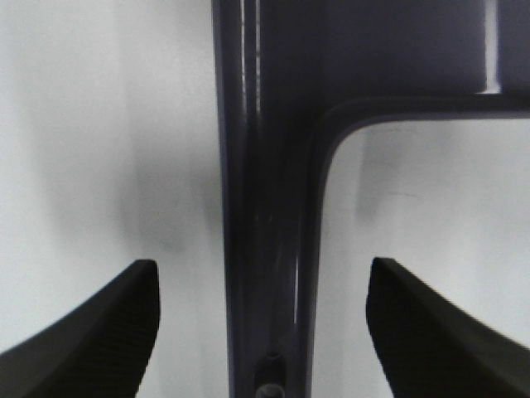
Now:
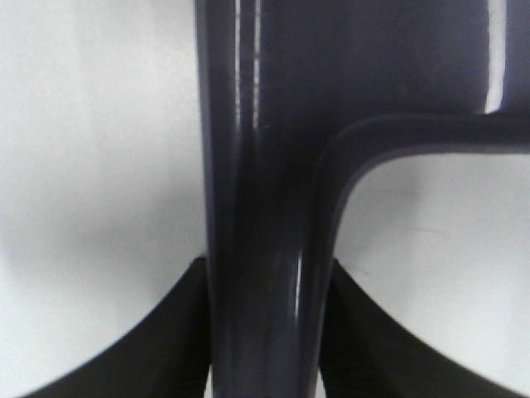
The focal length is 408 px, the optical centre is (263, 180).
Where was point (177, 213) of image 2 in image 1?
[197, 182]
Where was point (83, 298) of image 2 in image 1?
[117, 257]
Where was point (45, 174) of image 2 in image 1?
[90, 150]
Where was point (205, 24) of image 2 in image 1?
[222, 26]
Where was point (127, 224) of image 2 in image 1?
[155, 191]
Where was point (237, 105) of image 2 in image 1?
[243, 93]
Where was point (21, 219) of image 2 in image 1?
[68, 188]
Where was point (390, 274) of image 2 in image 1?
[373, 232]
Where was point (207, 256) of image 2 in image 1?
[222, 218]
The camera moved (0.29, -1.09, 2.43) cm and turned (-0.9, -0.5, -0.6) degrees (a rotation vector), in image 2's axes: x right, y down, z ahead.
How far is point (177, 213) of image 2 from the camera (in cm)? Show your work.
Match in image 1: (197, 182)
Lens distortion: small
Without the rotation = (197, 182) rotated by (0.9, 0.5, 0.6) degrees = (201, 175)
Disparity in y = 175 - 213 = -38 px
Pixels from centre = 175 - 180 = -5 px
Depth = (focal length · move down - pixels from centre · move ahead) / disparity = (408 · (-1.09) - (-5) · 2.43) / (-38) = (-444.72 - (-12.15)) / (-38) = -432.57 / (-38) = 11.4 cm
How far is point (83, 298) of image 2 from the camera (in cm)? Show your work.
Match in image 1: (117, 257)
Lens distortion: small
Without the rotation = (117, 257) rotated by (0.9, 0.5, 0.6) degrees = (121, 249)
Disparity in y = 249 - 298 = -49 px
Pixels from centre = 249 - 180 = 69 px
Depth = (focal length · move down - pixels from centre · move ahead) / disparity = (408 · (-1.09) - 69 · 2.43) / (-49) = (-444.72 - 167.67) / (-49) = -612.39 / (-49) = 12.5 cm
